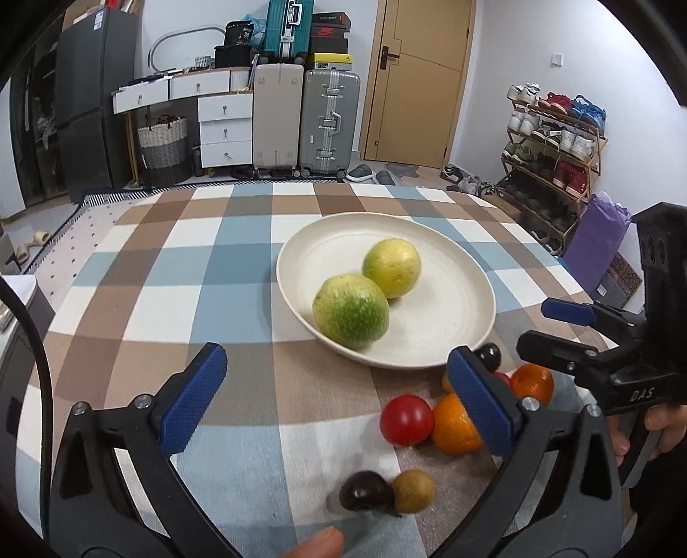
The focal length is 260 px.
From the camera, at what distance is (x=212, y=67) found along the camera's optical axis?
1626mm

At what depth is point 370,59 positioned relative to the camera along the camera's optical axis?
79.75 inches

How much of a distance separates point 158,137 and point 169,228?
1.941 metres

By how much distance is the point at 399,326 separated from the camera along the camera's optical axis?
23.2cm

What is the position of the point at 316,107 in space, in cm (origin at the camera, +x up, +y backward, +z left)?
(132.9, -187.1, 16.3)

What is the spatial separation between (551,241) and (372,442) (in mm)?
1827

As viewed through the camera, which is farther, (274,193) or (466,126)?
(466,126)

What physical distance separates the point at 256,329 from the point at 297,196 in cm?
28.1

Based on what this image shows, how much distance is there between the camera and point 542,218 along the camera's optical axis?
1323mm

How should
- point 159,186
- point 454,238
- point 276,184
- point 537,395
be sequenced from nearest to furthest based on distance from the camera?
point 537,395 → point 454,238 → point 276,184 → point 159,186

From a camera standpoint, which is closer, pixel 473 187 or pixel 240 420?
pixel 240 420

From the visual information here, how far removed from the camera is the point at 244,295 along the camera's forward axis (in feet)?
0.807

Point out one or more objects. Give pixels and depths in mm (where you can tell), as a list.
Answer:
- orange (453, 426): 132 mm
- cream plate (455, 326): 229 mm
- yellow-green fruit (392, 267): 233 mm
- small tan fruit (413, 490)
- checked tablecloth (172, 275): 253 mm
- glossy red tomato (406, 420): 138 mm

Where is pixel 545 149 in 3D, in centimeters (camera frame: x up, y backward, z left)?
(83.4, -126.3, -145.5)

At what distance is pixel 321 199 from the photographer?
0.432 metres

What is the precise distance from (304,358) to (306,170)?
214.5cm

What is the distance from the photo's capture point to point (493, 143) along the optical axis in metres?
2.097

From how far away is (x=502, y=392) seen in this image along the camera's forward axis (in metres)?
0.066
